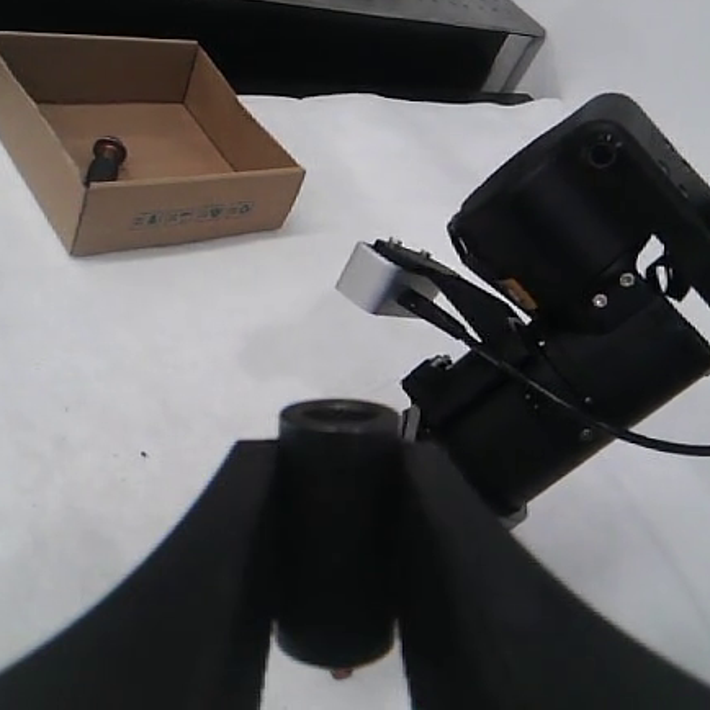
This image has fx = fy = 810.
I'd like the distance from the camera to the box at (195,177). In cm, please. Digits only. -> 45.8
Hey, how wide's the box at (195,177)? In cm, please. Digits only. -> 16.6
